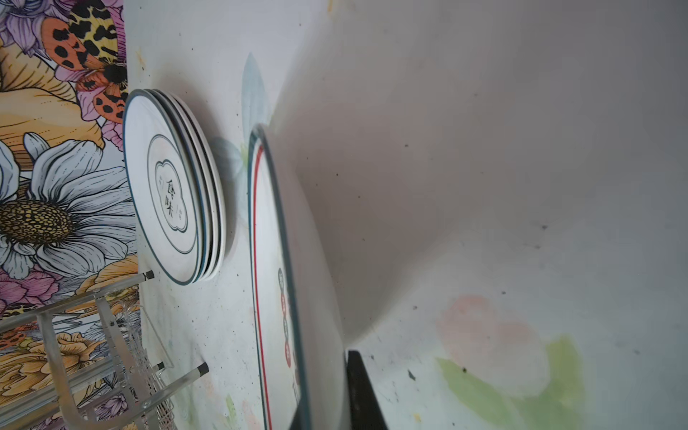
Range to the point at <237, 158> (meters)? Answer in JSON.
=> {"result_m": 0.202}
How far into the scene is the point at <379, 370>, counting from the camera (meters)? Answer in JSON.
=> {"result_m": 0.149}
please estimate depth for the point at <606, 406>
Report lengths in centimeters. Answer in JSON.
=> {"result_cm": 8.7}
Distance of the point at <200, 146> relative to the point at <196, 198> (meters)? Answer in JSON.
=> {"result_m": 0.039}
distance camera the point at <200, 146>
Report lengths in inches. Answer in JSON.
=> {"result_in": 7.5}
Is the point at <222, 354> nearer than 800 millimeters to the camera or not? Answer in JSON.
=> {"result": true}
